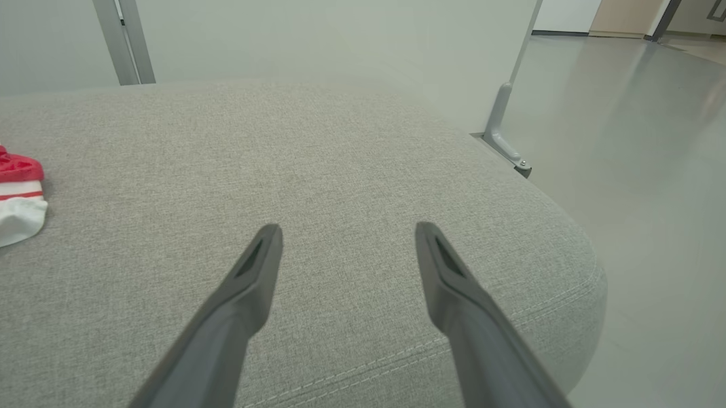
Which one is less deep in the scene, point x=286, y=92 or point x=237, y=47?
Should be point x=286, y=92.
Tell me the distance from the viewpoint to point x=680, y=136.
1996 mm, roughly.
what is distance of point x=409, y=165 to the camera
Roughly 338 mm from the viewpoint.
